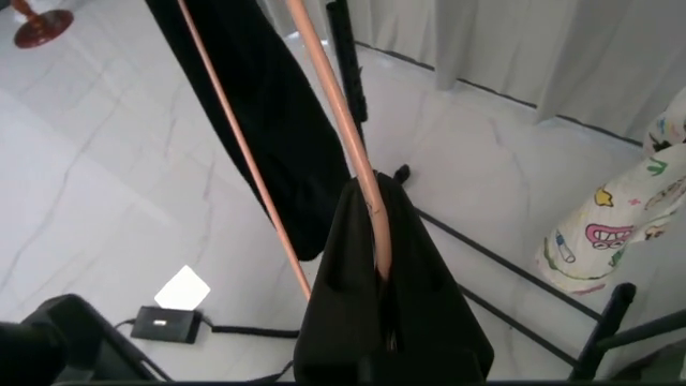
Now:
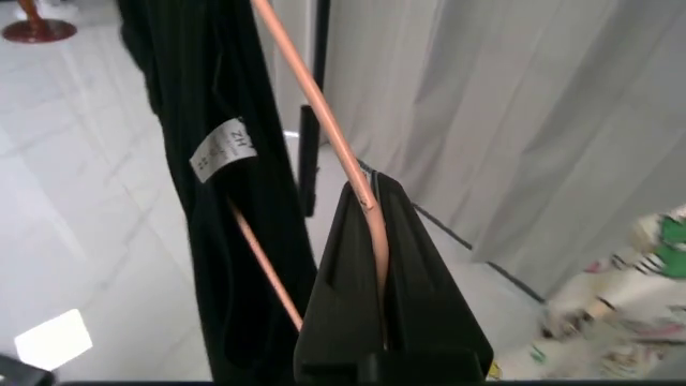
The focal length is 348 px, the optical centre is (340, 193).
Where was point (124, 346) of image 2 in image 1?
[239, 283]
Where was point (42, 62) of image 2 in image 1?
[60, 60]
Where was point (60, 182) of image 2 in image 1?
[128, 165]
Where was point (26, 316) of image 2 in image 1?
[155, 279]
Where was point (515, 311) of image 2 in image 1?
[592, 160]
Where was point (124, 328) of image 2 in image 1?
[233, 269]
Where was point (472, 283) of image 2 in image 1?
[540, 144]
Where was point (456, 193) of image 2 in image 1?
[504, 55]
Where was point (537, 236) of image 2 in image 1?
[608, 74]
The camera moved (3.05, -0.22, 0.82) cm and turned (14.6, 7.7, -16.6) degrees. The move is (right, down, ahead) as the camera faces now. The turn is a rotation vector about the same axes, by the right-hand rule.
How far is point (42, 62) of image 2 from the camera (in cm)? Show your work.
In image 1: (60, 60)
Lens distortion: small
Without the rotation = (60, 60) rotated by (-14.6, -7.7, 16.6) degrees = (47, 64)
Shift in x = 47 - 42 = 5 px, too small to triangulate
Depth by eye ≈ 211.1 cm
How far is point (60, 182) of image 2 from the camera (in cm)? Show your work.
In image 1: (128, 165)
Lens distortion: small
Without the rotation = (128, 165) rotated by (-14.6, -7.7, 16.6) degrees = (67, 182)
Shift in x = 67 - 60 = 7 px, too small to triangulate
Depth by eye ≈ 142.9 cm
